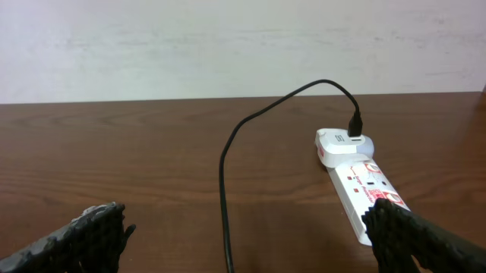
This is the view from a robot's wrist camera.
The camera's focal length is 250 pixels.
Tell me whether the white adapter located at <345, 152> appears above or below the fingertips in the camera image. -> above
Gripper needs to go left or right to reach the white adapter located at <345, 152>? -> right
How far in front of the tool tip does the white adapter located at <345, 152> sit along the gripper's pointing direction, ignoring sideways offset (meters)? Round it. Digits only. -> 0.21
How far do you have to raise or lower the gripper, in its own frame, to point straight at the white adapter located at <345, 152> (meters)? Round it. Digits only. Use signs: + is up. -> -0.08
